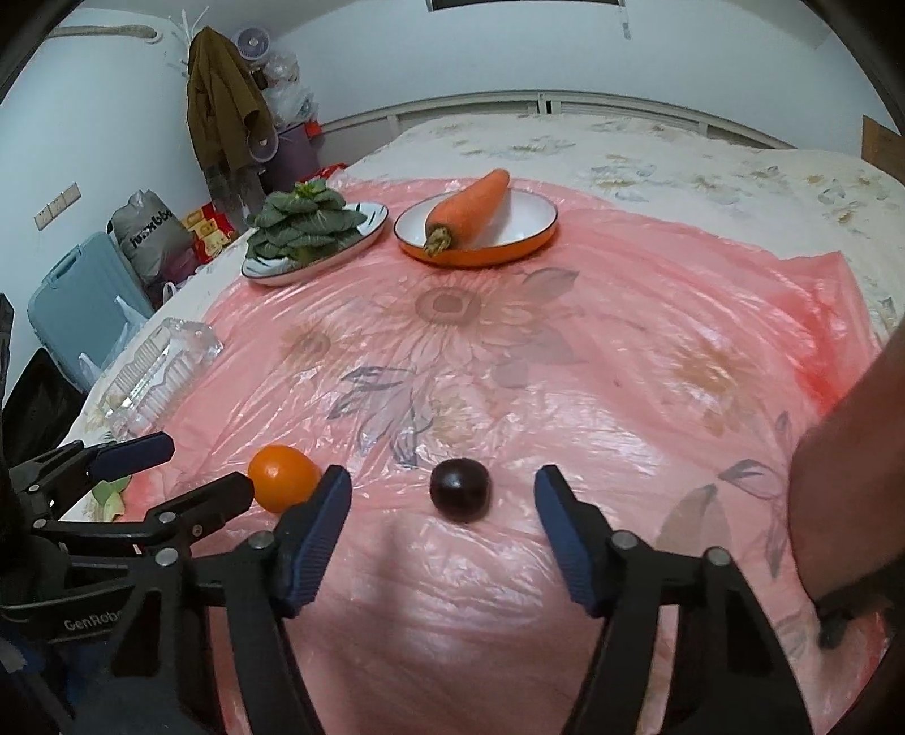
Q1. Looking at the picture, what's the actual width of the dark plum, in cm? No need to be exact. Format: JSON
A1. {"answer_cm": 3}

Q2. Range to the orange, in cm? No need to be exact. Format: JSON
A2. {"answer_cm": 16}

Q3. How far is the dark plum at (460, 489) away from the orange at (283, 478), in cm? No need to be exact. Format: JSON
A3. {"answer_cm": 9}

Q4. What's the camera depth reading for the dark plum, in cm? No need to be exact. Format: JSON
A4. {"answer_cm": 15}

